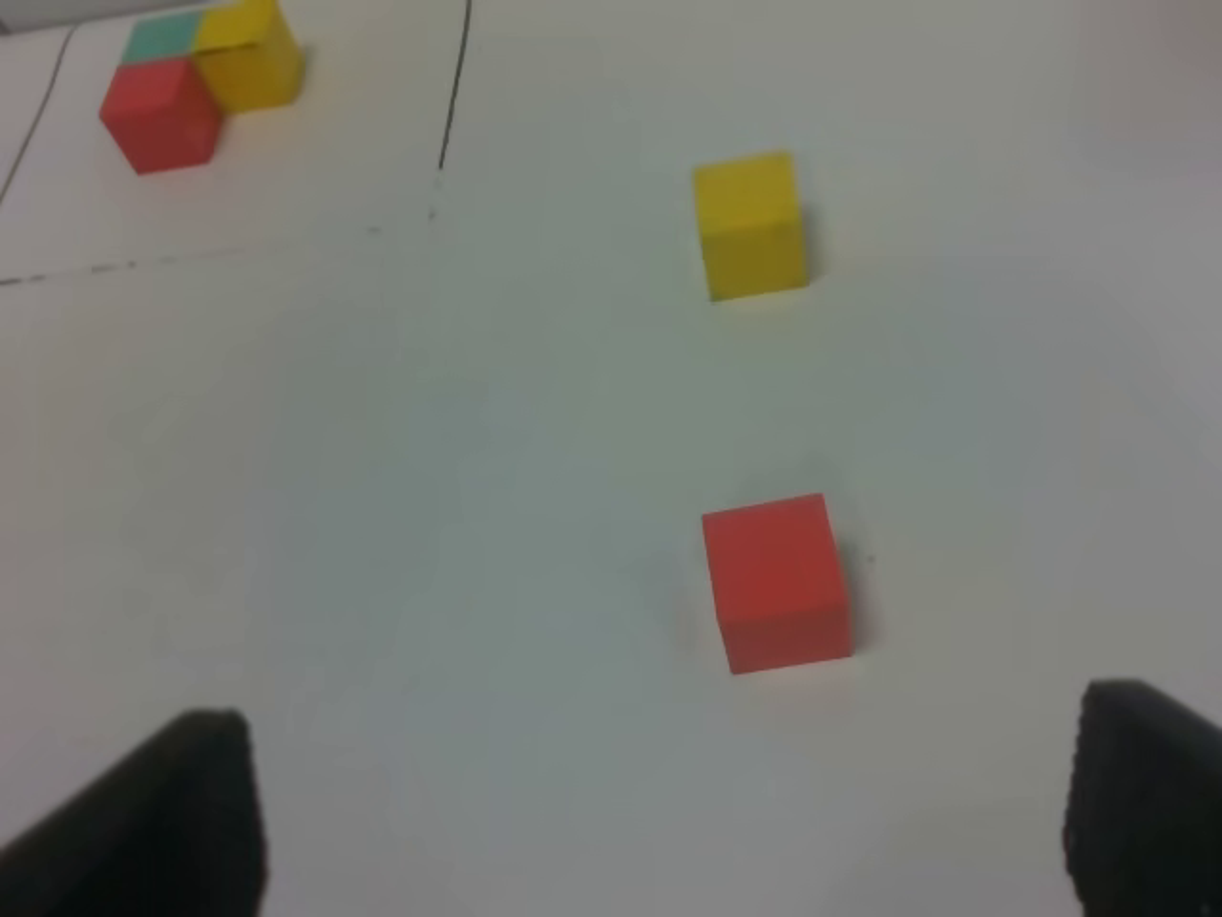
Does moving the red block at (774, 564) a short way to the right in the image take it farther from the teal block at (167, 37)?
Yes
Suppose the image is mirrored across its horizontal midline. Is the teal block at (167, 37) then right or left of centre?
Left
